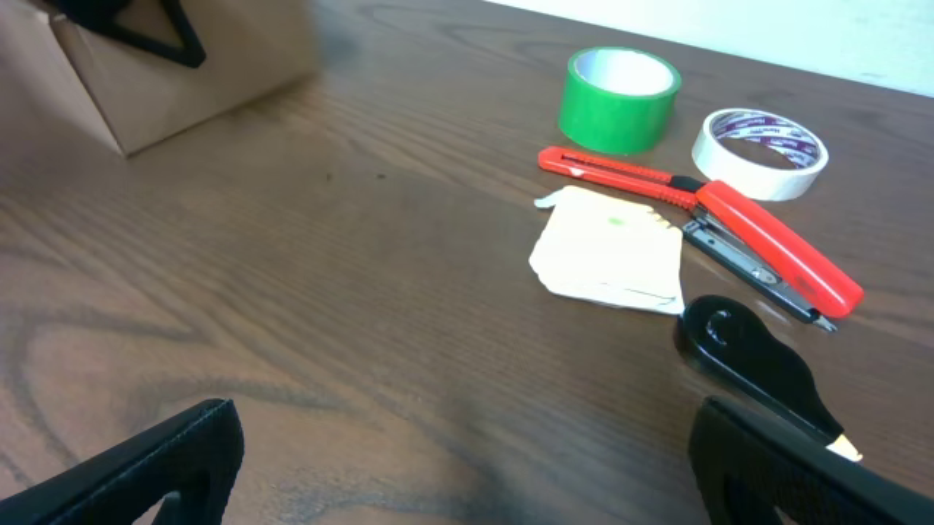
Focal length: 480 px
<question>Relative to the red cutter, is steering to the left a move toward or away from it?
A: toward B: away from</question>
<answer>B</answer>
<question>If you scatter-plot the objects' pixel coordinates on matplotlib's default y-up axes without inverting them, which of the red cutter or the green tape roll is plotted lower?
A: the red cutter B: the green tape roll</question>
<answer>B</answer>
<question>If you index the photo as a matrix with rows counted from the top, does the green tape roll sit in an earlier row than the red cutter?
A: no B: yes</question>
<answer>B</answer>
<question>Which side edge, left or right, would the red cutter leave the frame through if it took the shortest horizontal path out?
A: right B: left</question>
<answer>A</answer>
